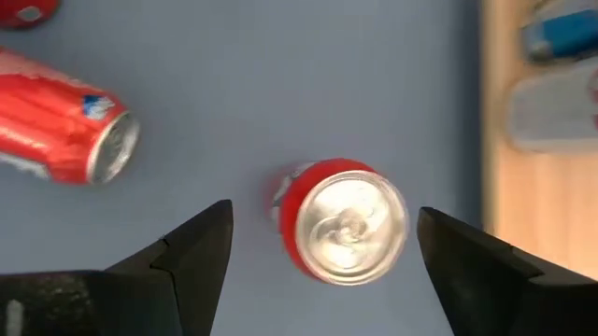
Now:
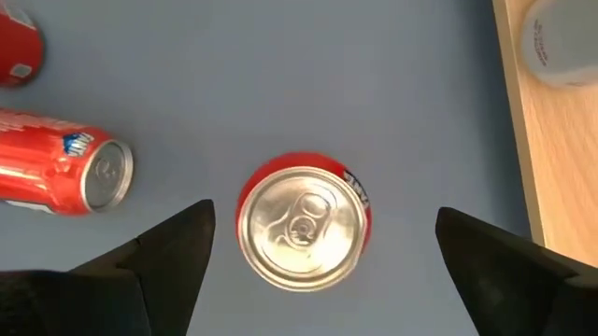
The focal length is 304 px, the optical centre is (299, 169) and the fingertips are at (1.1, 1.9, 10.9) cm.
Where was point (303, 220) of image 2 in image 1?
[351, 219]
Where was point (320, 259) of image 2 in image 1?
[361, 256]
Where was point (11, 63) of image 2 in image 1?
[23, 4]
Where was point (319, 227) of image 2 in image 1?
[364, 228]
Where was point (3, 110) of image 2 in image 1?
[8, 51]
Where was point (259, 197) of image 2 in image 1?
[318, 193]
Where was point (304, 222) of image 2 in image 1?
[352, 221]
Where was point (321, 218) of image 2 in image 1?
[367, 221]
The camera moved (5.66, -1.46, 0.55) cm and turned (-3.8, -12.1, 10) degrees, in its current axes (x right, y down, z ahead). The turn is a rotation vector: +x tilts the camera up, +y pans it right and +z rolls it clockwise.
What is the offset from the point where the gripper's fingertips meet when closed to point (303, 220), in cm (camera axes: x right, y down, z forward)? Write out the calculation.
In image 1: (351, 219)
Lens distortion: small
Corrected for the turn = (351, 219) rotated by (3.8, 12.1, -10) degrees = (426, 185)
Disparity in x = 426 - 303 = 123 px
Pixels from centre = 426 - 299 = 127 px
Depth = (focal length * move right - pixels from centre * move ahead) / disparity = (304 * 5.66 - 127 * 0.55) / 123 = (1720.64 - 69.85) / 123 = 1650.79 / 123 = 13.4 cm
Right of the camera = (x - centre x) * depth / focal length = (303 - 299) * 13.4 / 304 = 0.2 cm
Down from the camera = (y - centre y) * depth / focal length = (220 - 169) * 13.4 / 304 = 2.2 cm
Offset = (right, down, depth) - fingertips = (0.2, 2.2, 13.4) - (1.1, 1.9, 10.9) = (-0.9, 0.3, 2.5) cm
Would the fingertips close on that exact spot? no
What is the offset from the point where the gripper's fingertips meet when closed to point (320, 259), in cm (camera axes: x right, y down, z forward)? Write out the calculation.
In image 1: (361, 256)
Lens distortion: small
Corrected for the turn = (361, 256) rotated by (3.8, 12.1, -10) degrees = (444, 222)
Disparity in x = 444 - 320 = 124 px
Pixels from centre = 444 - 299 = 145 px
Depth = (focal length * move right - pixels from centre * move ahead) / disparity = (304 * 5.66 - 145 * 0.55) / 124 = (1720.64 - 79.75) / 124 = 1640.89 / 124 = 13.2 cm
Right of the camera = (x - centre x) * depth / focal length = (320 - 299) * 13.2 / 304 = 0.9 cm
Down from the camera = (y - centre y) * depth / focal length = (259 - 169) * 13.2 / 304 = 3.9 cm
Offset = (right, down, depth) - fingertips = (0.9, 3.9, 13.2) - (1.1, 1.9, 10.9) = (-0.2, 2.0, 2.3) cm
Would the fingertips close on that exact spot? no
